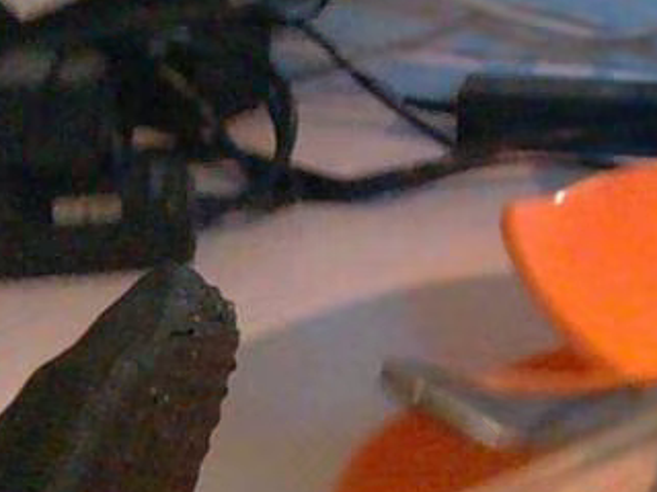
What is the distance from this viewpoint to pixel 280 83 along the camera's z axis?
390mm

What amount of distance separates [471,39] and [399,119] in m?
0.069

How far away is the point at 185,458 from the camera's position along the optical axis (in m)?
0.087

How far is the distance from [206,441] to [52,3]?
0.427 m

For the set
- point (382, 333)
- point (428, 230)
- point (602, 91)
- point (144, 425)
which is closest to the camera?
point (144, 425)

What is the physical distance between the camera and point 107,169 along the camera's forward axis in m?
0.346

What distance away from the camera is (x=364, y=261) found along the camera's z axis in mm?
347

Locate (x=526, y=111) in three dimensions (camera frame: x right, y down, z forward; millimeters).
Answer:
(114, -77, 468)

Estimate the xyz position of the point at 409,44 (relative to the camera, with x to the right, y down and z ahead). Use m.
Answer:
(0.053, -0.130, 0.537)

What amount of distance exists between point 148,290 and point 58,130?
24.8cm

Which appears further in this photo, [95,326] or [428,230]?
[428,230]

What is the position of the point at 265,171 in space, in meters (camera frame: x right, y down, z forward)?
(-0.028, -0.034, 0.394)

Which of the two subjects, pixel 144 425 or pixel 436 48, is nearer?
pixel 144 425

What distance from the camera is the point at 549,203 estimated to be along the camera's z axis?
22.5 centimetres

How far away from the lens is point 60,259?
0.337 meters

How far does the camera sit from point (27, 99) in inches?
12.53

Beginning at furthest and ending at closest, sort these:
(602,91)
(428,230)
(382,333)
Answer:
1. (602,91)
2. (428,230)
3. (382,333)

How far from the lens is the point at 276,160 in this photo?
0.392m

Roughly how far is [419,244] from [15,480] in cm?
30.2

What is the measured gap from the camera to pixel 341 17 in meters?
0.545

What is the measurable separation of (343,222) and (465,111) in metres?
0.135

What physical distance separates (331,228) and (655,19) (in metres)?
0.243

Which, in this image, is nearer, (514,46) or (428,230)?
(428,230)
